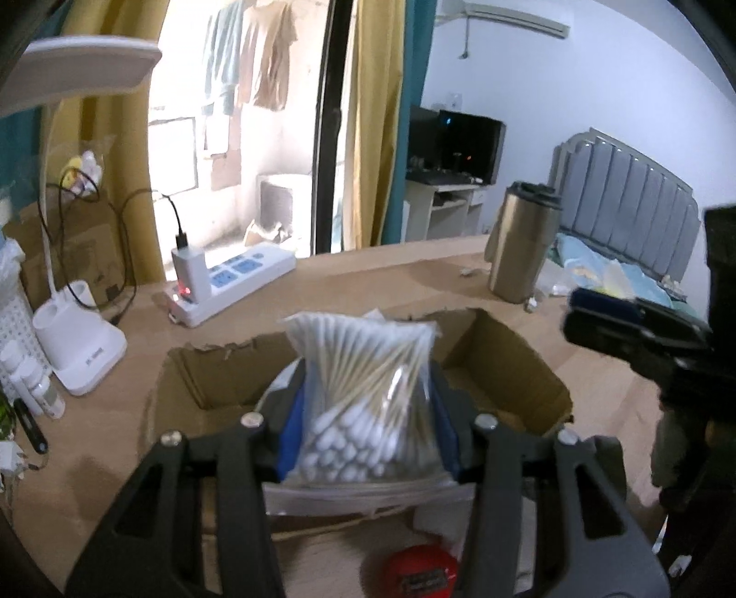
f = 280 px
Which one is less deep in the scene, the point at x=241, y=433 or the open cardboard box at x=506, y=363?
The point at x=241, y=433.
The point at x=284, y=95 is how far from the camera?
3.9 ft.
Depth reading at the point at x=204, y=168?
6.0 ft.
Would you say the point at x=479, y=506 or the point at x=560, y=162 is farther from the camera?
The point at x=560, y=162.
